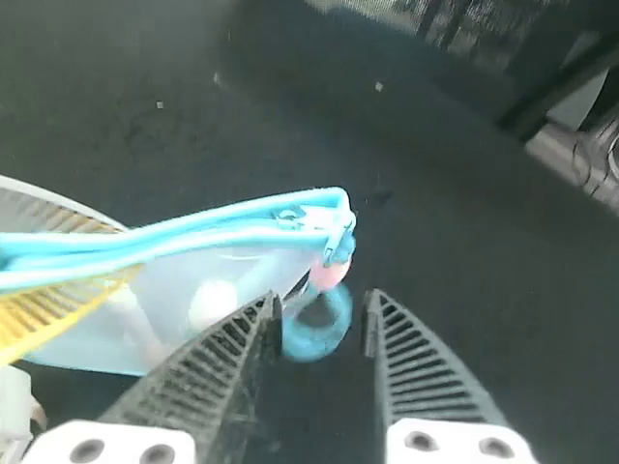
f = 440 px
Is the gap between the camera and pixel (x=588, y=202) smaller than 20 cm?
Answer:
No
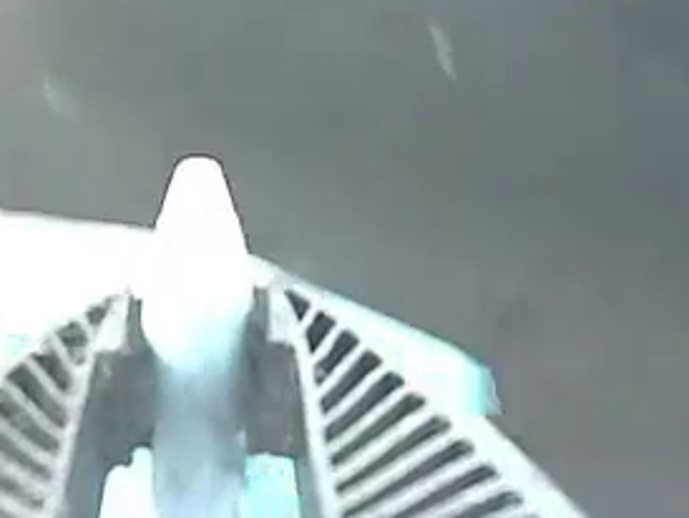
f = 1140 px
Is the gap between the camera and the scissors at (x=199, y=285) smaller than 9.3 cm?
Answer:
No
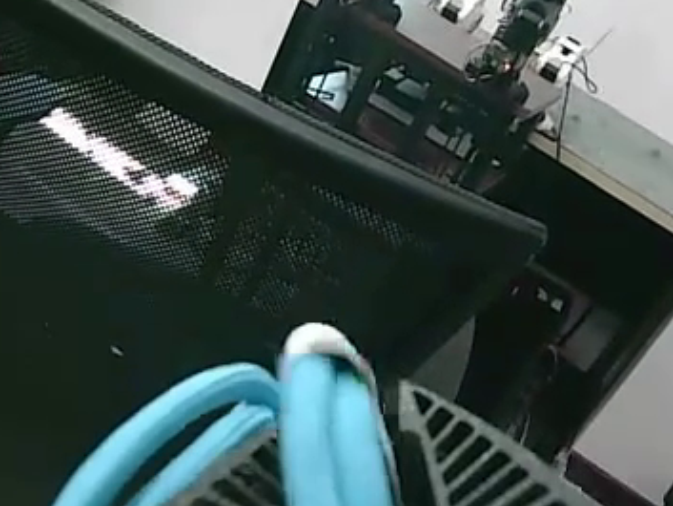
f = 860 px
Is the gap between the camera and pixel (x=386, y=209) smaller than 100 cm?
Answer:
Yes
